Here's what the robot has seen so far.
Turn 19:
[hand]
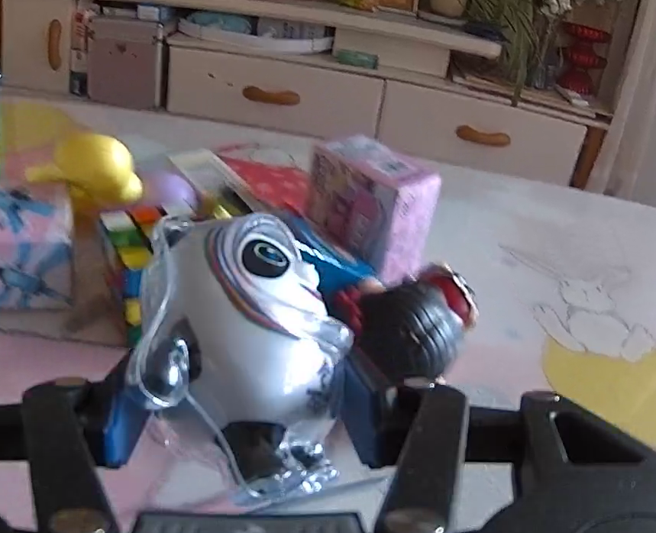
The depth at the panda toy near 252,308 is 107 millimetres.
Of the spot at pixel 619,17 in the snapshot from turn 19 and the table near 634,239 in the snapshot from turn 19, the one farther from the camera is the spot at pixel 619,17 in the snapshot from turn 19.
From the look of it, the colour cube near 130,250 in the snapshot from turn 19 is 245 millimetres from the camera.
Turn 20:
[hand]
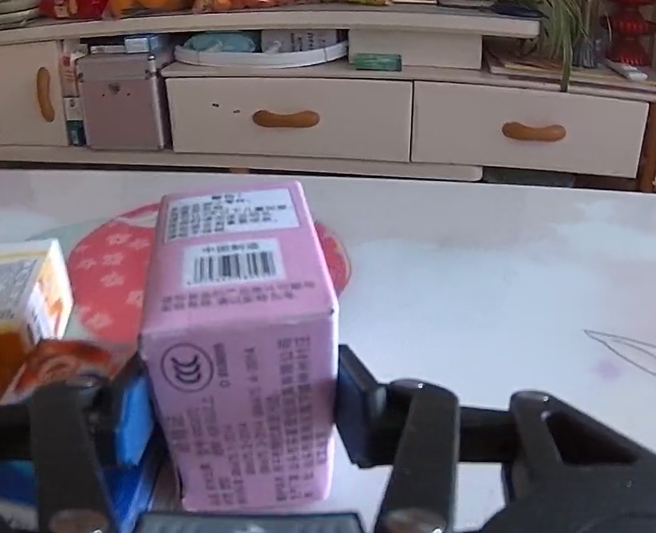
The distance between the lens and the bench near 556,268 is 267 millimetres.
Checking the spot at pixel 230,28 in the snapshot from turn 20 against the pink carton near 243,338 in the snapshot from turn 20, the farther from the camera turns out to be the spot at pixel 230,28 in the snapshot from turn 20.
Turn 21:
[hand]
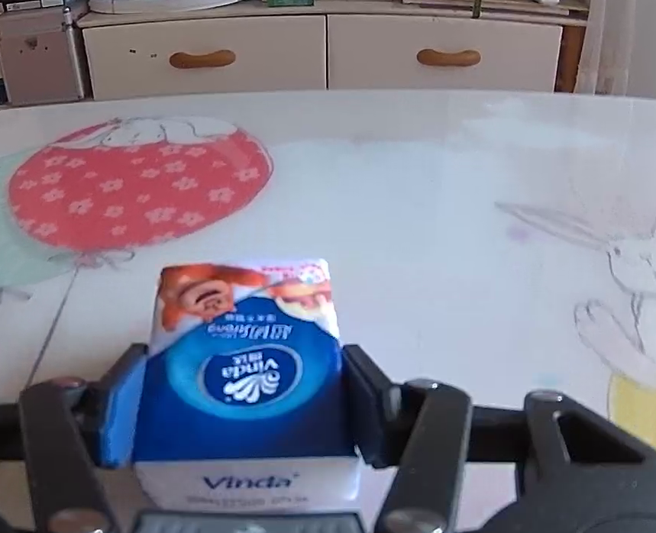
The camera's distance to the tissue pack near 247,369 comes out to 117 millimetres.
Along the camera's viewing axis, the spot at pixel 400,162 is 290 millimetres out.
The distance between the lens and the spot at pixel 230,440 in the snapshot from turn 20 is 117 millimetres.
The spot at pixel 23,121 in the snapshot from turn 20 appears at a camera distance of 1261 millimetres.
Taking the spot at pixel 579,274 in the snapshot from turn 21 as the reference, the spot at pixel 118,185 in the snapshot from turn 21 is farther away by 48 millimetres.
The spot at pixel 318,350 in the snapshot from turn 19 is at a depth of 109 millimetres.
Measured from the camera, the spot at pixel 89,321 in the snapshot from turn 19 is 272 millimetres away.
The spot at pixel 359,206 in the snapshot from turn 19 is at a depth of 328 millimetres.
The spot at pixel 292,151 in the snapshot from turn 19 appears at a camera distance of 488 millimetres.
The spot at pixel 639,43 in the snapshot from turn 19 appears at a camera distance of 1166 millimetres.
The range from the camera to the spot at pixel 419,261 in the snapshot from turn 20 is 273 millimetres.
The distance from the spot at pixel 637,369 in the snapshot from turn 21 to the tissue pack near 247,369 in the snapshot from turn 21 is 145 millimetres.
